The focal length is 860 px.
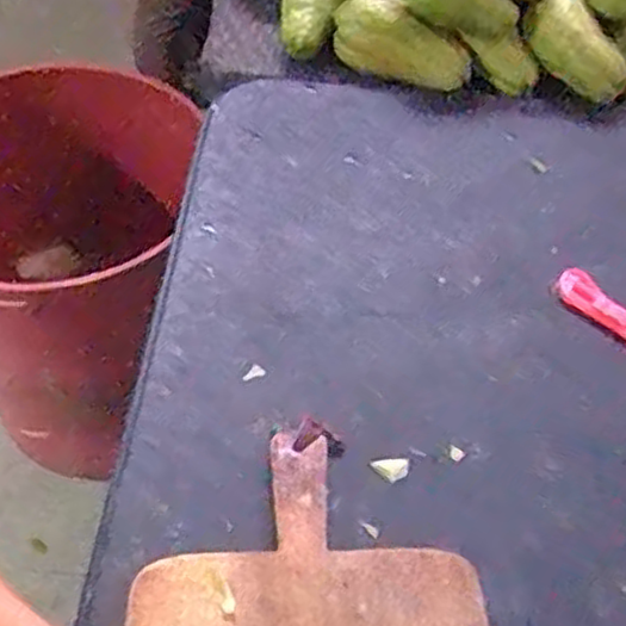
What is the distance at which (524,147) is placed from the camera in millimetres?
911

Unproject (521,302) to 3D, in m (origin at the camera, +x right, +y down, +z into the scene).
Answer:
(0.188, -0.010, 0.771)

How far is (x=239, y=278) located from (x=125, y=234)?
776 millimetres

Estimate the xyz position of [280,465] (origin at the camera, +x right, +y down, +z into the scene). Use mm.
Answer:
(-24, 113, 633)

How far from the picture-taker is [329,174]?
862 mm

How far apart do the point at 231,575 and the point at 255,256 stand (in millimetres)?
315

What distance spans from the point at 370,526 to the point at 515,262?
0.31 m

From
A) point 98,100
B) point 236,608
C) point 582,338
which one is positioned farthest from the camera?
point 98,100

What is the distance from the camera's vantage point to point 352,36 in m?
0.96

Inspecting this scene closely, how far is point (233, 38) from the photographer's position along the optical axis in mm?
1048

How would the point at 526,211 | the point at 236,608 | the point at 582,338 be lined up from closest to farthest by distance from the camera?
the point at 236,608 → the point at 582,338 → the point at 526,211

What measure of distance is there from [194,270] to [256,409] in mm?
168

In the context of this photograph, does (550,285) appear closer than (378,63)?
Yes

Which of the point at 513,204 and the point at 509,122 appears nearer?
the point at 513,204

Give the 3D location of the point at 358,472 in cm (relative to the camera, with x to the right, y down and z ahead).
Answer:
(3.4, 12.2, 65.0)

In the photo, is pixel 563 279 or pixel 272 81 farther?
pixel 272 81

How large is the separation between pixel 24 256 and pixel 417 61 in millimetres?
864

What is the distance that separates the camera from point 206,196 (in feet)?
2.73

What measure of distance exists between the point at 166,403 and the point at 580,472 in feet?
1.08

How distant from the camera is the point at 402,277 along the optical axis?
78.5 centimetres

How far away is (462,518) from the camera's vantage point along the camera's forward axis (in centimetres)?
63.6

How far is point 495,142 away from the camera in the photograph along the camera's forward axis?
918mm

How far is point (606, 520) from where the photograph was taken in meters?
0.64
